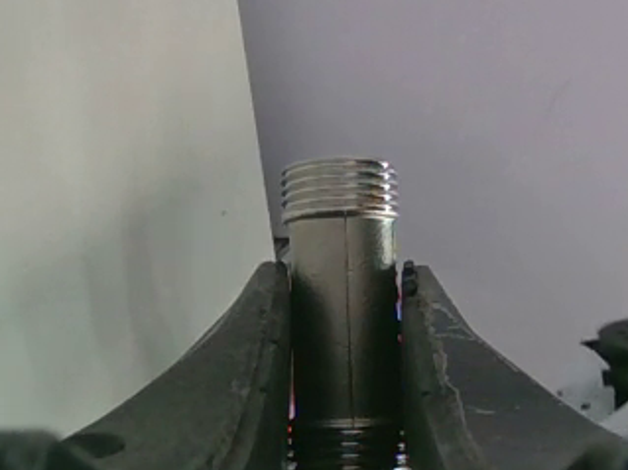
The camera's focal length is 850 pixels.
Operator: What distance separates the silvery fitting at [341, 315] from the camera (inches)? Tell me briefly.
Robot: The z-distance from the camera to the silvery fitting at [341, 315] is 4.9 inches.
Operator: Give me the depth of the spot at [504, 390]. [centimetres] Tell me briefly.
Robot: The spot at [504, 390] appears at a camera distance of 8.9 centimetres.
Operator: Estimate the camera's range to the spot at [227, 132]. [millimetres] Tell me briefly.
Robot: The spot at [227, 132] has a depth from the camera of 787 millimetres.
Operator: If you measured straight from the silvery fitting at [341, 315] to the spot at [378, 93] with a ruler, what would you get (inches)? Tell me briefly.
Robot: The silvery fitting at [341, 315] and the spot at [378, 93] are 29.7 inches apart.
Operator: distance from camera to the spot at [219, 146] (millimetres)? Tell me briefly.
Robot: Relative to the camera, the spot at [219, 146] sits at a depth of 768 millimetres.
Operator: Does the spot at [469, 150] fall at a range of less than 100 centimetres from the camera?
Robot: Yes
